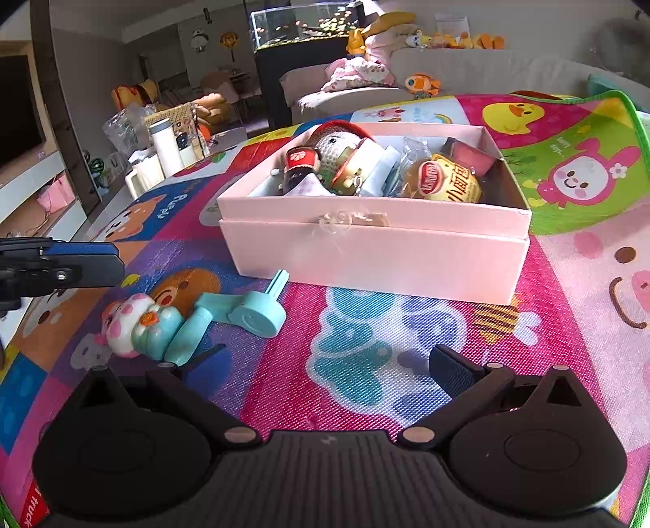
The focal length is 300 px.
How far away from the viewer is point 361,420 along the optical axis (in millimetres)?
131

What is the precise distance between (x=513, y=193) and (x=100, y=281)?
0.749 feet

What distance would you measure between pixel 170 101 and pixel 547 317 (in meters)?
5.106

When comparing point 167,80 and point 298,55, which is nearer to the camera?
point 298,55

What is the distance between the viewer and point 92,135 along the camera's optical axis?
2328mm

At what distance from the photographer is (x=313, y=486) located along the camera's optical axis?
0.134 ft

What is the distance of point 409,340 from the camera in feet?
0.534

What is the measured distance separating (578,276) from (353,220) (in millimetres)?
172

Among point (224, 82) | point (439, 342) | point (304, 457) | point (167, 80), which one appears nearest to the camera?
point (304, 457)

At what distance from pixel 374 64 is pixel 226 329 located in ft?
6.618

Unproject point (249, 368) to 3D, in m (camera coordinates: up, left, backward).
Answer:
(-0.053, 0.045, -0.163)

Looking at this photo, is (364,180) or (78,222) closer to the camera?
(364,180)

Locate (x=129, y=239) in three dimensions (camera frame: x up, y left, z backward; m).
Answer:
(0.044, 0.251, -0.320)

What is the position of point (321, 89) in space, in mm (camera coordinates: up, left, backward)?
(1189, 50, -1689)

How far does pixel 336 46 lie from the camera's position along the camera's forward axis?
1.860 meters

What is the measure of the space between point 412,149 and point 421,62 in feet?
5.267

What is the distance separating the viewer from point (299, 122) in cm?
180.6

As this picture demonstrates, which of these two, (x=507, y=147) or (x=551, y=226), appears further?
(x=507, y=147)

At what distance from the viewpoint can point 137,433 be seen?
0.152ft

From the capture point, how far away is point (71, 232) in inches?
70.60

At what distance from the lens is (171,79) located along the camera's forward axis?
408.8 centimetres

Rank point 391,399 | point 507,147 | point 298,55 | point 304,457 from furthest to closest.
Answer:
point 298,55, point 507,147, point 391,399, point 304,457

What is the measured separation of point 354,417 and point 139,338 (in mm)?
135
